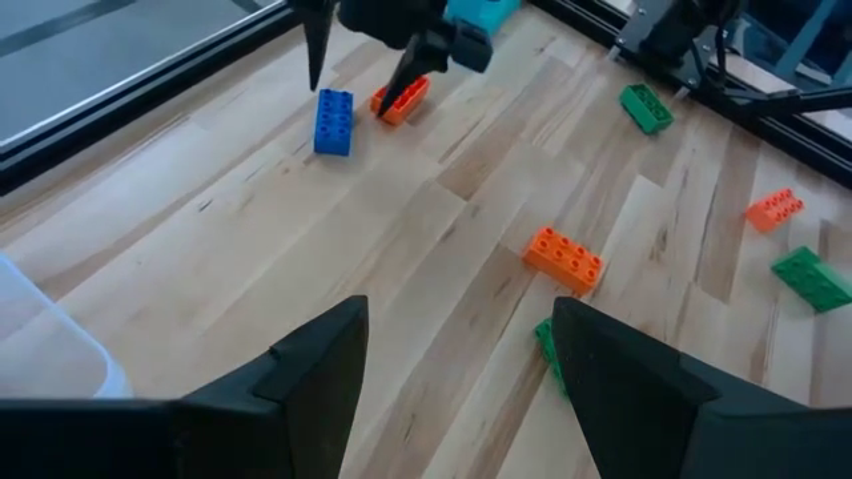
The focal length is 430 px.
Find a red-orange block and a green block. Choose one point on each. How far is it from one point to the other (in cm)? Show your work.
Red-orange block: pixel (557, 257), depth: about 36.9 cm
Green block: pixel (643, 105), depth: about 50.8 cm
Offset in the image plane: about 22.8 cm
Depth offset = 50.8 - 36.9 = 13.9 cm
Distance = sqrt(offset in the image plane^2 + depth offset^2) = sqrt(22.8^2 + 13.9^2) = 26.7 cm
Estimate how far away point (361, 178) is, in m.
0.39
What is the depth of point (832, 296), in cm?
41.9
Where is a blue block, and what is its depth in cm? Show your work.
Position in the image: (333, 128)
Opposite edges: (315, 120), (351, 123)
Apparent span = sqrt((351 - 315)^2 + (123 - 120)^2) = 36 px
Real span: about 3.2 cm
Distance from the camera = focal length * real span / apparent span = 430 * 3.2 / 36 = 38.2 cm
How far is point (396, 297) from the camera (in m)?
0.34
